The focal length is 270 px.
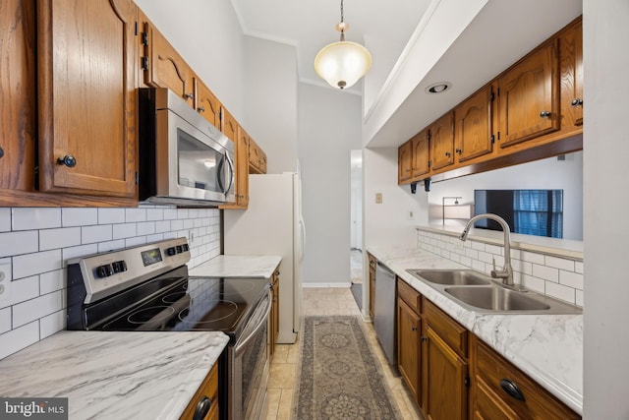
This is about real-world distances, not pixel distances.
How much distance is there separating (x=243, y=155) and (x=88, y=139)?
1582 millimetres

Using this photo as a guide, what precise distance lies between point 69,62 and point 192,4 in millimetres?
1829

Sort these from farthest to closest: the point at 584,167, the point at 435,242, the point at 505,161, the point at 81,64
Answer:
the point at 435,242
the point at 505,161
the point at 81,64
the point at 584,167

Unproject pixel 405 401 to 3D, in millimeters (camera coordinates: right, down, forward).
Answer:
(621, 1310, 1830)

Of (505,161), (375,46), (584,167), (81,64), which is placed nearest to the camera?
(584,167)

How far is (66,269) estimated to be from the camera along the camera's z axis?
988mm

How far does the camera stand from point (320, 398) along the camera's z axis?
1860 millimetres

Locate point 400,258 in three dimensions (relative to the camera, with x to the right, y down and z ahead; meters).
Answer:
(0.78, 0.43, 2.41)

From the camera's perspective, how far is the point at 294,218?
8.52 feet

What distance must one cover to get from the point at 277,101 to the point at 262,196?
1618 mm

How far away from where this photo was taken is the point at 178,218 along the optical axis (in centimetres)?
185

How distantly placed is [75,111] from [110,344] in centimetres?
72

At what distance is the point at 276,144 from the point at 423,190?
194 cm

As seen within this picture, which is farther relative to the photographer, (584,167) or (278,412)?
(278,412)

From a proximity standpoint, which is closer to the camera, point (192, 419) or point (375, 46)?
point (192, 419)

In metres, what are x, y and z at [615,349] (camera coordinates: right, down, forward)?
(0.51, 0.24, 0.45)

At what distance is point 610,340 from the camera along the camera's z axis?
46 cm

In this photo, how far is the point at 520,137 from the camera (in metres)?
1.34

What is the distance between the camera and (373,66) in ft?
10.2

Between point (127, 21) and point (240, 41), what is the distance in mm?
2869

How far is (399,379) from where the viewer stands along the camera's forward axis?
2.07 meters

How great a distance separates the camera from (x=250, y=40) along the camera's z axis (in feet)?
11.7

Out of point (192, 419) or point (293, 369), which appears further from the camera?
point (293, 369)
